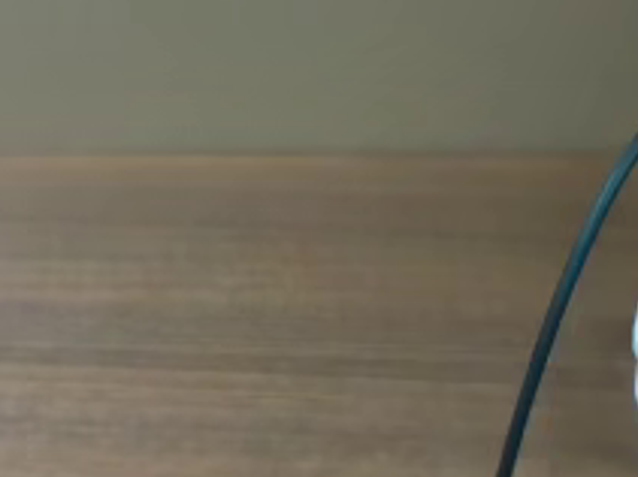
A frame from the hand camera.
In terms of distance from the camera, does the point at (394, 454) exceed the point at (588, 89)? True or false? false
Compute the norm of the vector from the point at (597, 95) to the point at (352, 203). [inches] 6.9 inches
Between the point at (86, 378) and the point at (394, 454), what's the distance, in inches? 5.5 inches
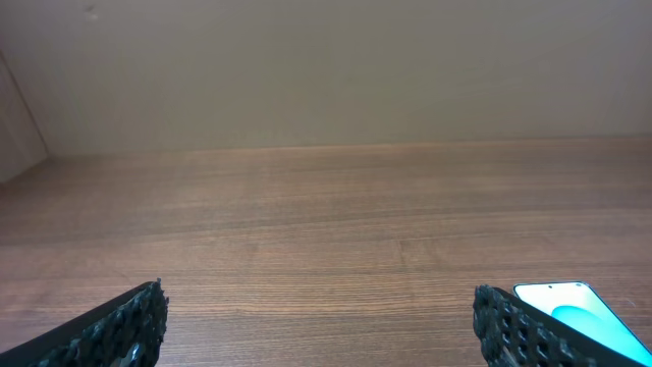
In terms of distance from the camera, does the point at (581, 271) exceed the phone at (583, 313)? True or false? true
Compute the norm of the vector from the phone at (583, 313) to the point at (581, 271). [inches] 2.6 inches
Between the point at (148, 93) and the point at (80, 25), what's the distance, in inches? 5.3 inches
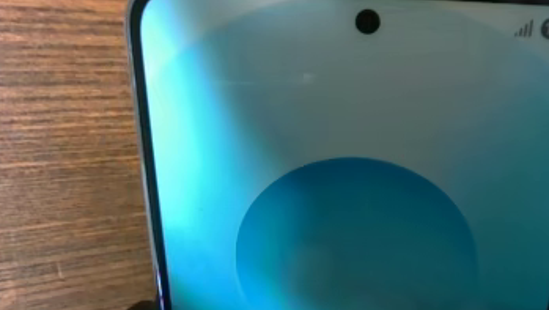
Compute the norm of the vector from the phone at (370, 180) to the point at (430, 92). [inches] 0.6 inches
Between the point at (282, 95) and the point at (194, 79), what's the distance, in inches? 0.5 inches
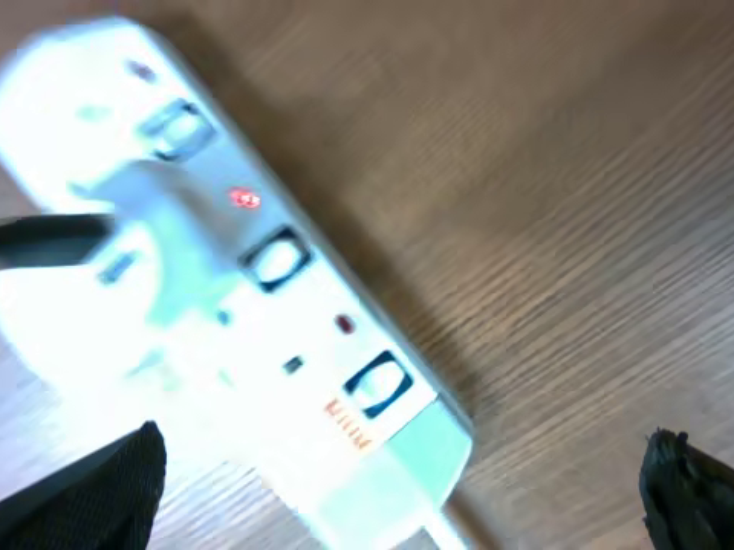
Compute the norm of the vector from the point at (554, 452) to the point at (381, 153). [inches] 5.1 inches
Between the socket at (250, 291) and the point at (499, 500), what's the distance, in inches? 4.8 inches
